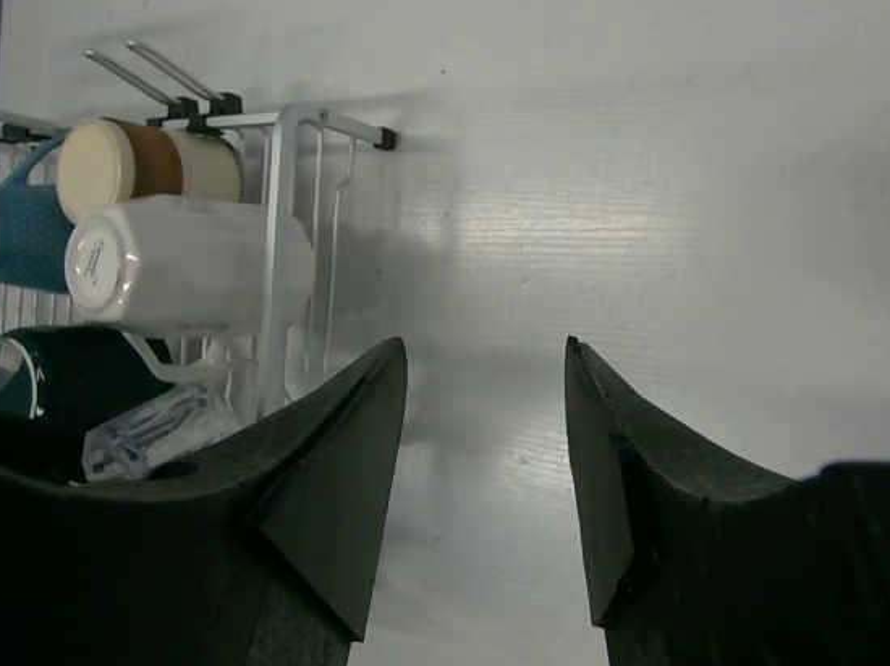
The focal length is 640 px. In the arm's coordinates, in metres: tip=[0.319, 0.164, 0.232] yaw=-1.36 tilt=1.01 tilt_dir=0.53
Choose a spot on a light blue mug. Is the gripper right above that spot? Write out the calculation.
Light blue mug: at (15, 236)
Spot straight below the gripper: (681, 332)
Error right in the picture ≈ -0.358 m
Error up in the picture ≈ 0.055 m
Picture right, in the arm's axes = (cos(yaw), sin(yaw)) = (cos(-1.36), sin(-1.36)) = (0.209, -0.978)
Picture up, in the arm's axes = (-sin(yaw), cos(yaw)) = (0.978, 0.209)
Move = error right · picture right + error up · picture up = -0.358 · (0.209, -0.978) + 0.055 · (0.978, 0.209) = (-0.021, 0.362) m
Goal = tip + move = (0.319, 0.164) + (-0.021, 0.362) = (0.298, 0.526) m
Distance to move = √((-0.021)² + 0.362²) = 0.363 m
Lined up (within 0.02 m)? 0.363 ≥ 0.02, so no
